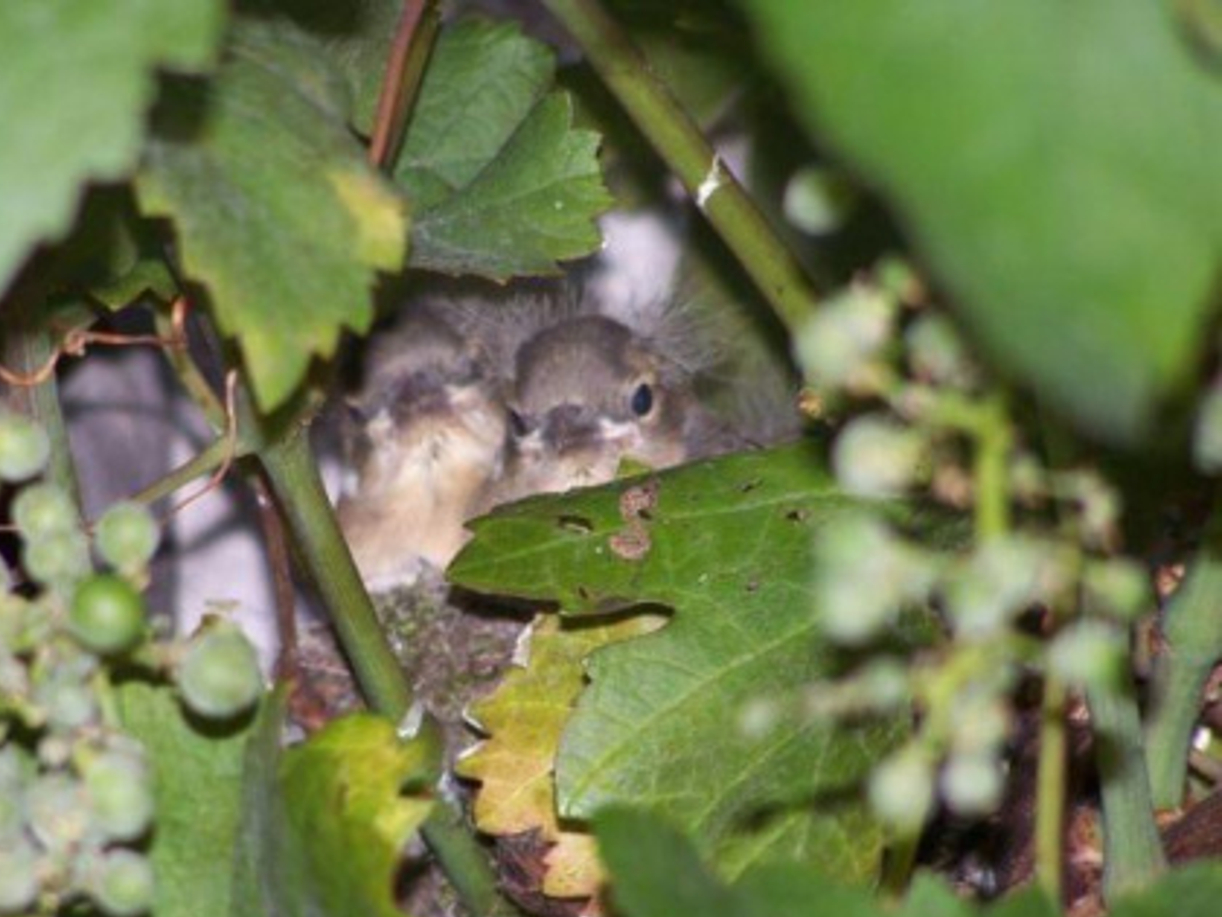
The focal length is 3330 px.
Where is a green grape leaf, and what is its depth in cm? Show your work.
Position in the image: (699, 656)
Opposite edges: (612, 487), (833, 871)
Size in the image = sqrt((833 - 612)^2 + (871 - 487)^2) = 443 px
True size ≈ 6.5 cm
Depth = focal length * true size / size in the image = 3330 * 6.5 / 443 = 48.9 cm
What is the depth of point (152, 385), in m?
0.664
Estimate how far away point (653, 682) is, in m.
0.486
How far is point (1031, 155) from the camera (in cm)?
32.0
